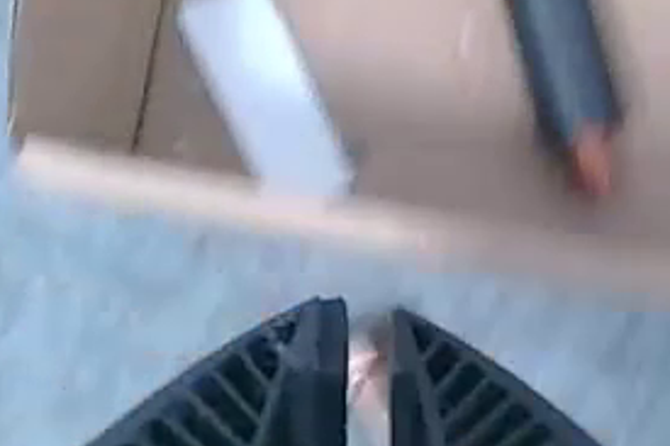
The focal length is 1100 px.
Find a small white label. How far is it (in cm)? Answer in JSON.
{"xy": [264, 81], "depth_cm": 22.9}
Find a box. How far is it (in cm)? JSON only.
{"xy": [512, 244], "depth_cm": 16.1}
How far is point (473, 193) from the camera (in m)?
0.23
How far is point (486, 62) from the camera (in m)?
0.23
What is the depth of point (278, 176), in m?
0.23
